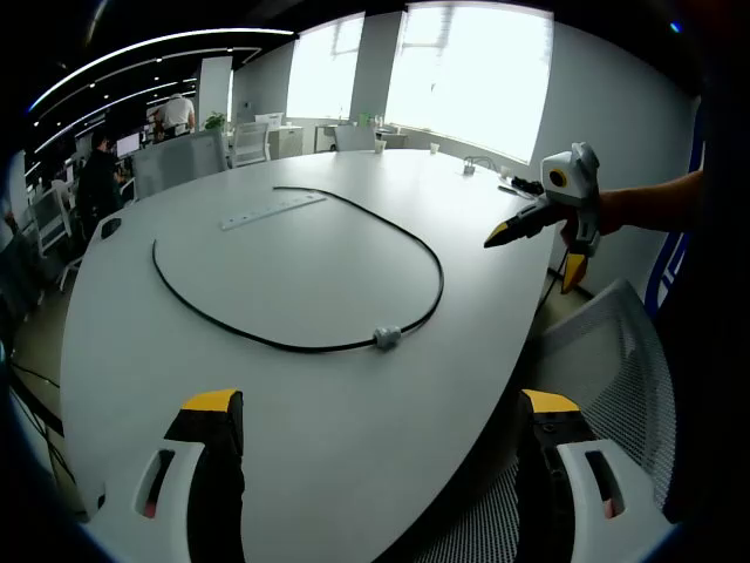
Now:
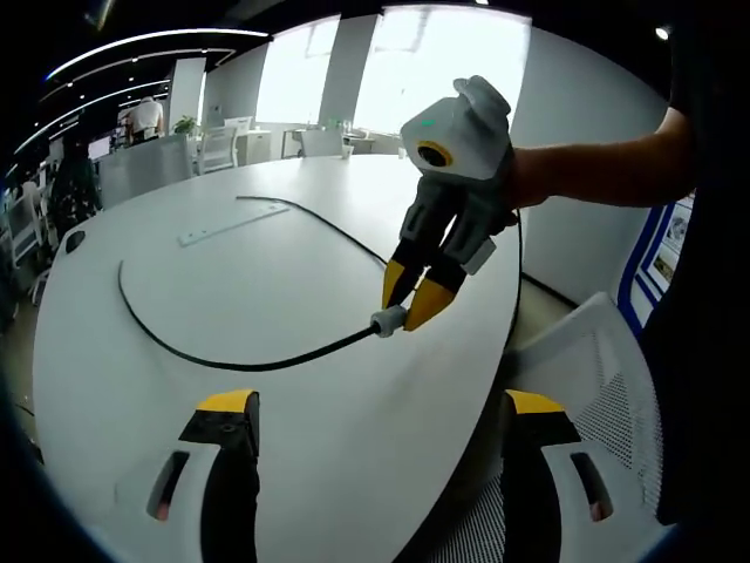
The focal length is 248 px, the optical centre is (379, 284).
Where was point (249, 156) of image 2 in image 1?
[281, 150]
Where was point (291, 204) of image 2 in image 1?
[327, 194]
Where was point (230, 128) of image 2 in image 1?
[261, 124]
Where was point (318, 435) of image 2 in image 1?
[355, 402]
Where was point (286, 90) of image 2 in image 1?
[315, 87]
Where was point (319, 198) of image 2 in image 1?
[355, 189]
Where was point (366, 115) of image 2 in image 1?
[395, 110]
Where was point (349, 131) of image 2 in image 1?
[381, 127]
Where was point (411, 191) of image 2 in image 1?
[445, 184]
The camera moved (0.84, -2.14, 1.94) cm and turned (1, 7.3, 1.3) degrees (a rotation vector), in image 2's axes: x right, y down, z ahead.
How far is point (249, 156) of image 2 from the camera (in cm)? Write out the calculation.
In image 1: (281, 150)
Lens distortion: too large to triangulate
Depth ~ 286.7 cm
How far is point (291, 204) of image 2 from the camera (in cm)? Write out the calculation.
In image 1: (327, 194)
Lens distortion: too large to triangulate
Depth ~ 62.4 cm
